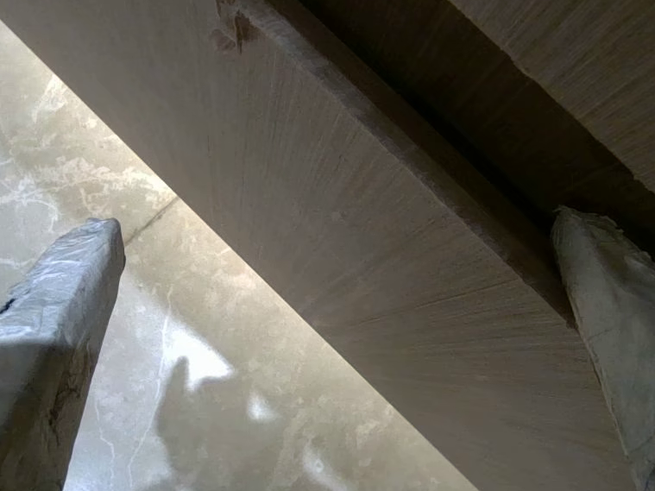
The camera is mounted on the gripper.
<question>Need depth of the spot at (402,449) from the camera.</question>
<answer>The estimated depth of the spot at (402,449) from the camera is 53 centimeters.</answer>
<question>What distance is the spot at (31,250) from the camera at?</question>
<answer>The distance between the lens and the spot at (31,250) is 52 centimeters.</answer>
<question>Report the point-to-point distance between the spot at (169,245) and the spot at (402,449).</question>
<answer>Going straight from the spot at (169,245) to the spot at (402,449) covers 30 centimeters.</answer>
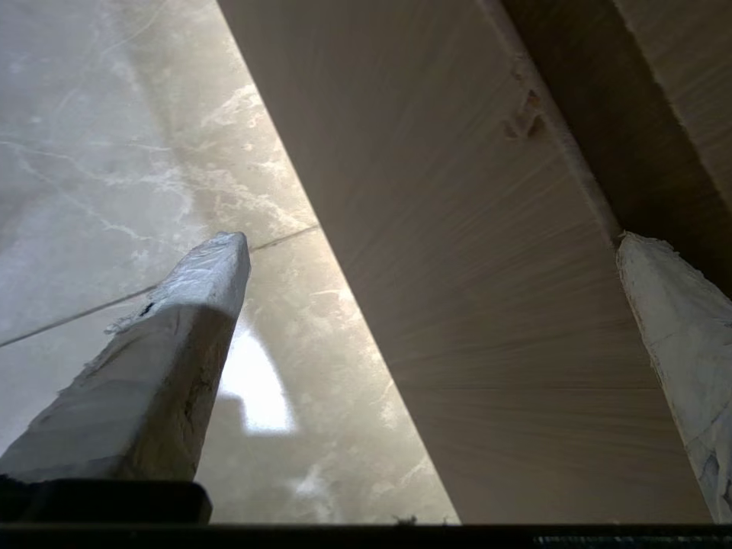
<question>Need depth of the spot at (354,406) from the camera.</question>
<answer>The estimated depth of the spot at (354,406) from the camera is 56 centimeters.</answer>
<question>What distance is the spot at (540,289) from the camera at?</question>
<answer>The distance between the lens and the spot at (540,289) is 16 centimeters.</answer>
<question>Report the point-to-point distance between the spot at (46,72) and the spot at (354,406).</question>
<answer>Going straight from the spot at (46,72) to the spot at (354,406) covers 51 centimeters.</answer>
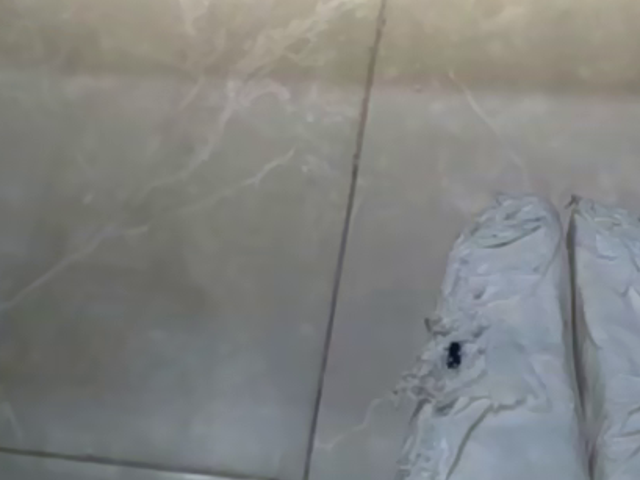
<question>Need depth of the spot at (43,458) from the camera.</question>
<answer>The estimated depth of the spot at (43,458) from the camera is 80 centimeters.</answer>
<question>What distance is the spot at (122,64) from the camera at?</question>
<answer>The distance between the lens and the spot at (122,64) is 92 centimeters.</answer>
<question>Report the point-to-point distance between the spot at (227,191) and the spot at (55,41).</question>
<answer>Going straight from the spot at (227,191) to the spot at (55,41) covers 23 centimeters.</answer>
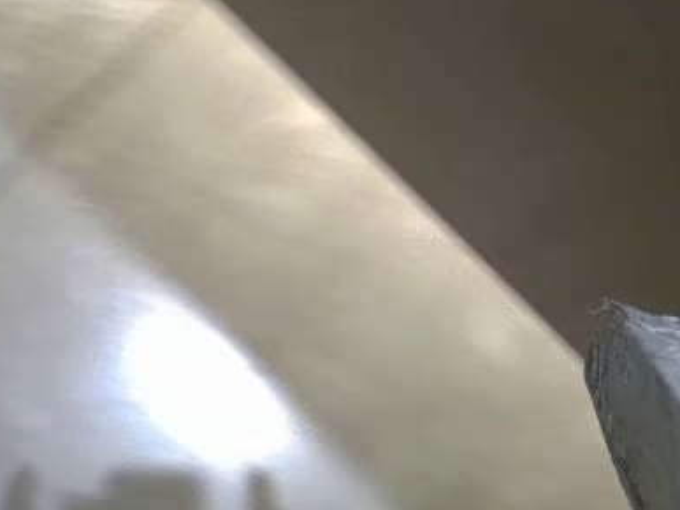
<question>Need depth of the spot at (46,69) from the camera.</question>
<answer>The estimated depth of the spot at (46,69) from the camera is 60 centimeters.</answer>
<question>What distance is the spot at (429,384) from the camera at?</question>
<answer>The distance between the lens and the spot at (429,384) is 60 centimeters.</answer>
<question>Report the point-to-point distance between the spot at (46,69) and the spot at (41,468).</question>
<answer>Going straight from the spot at (46,69) to the spot at (41,468) covers 21 centimeters.</answer>
